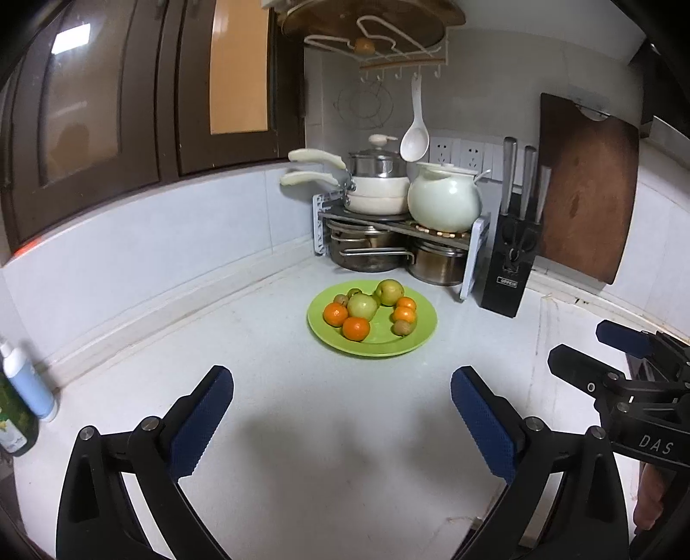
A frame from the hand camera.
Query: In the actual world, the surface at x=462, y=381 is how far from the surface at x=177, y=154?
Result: As the crow flies, the surface at x=462, y=381 to the surface at x=177, y=154 is 23.1 in.
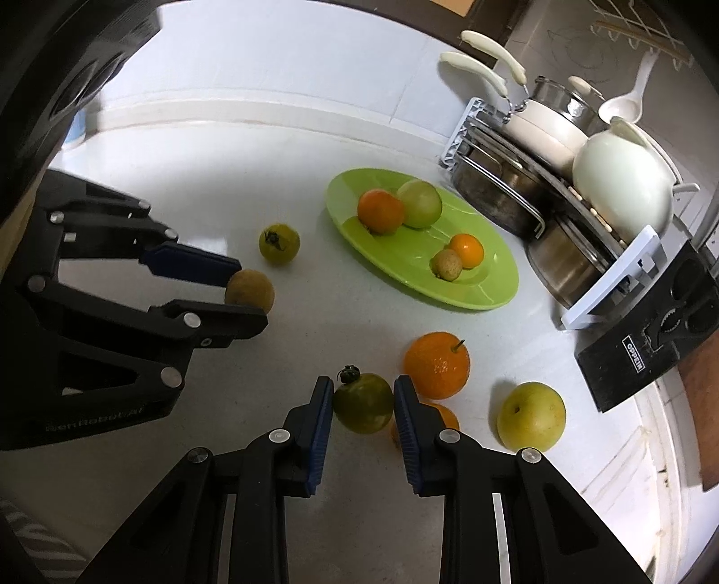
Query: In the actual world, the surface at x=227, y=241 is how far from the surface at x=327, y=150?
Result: As the crow flies, the surface at x=227, y=241 to the surface at x=327, y=150 is 10.1 in.
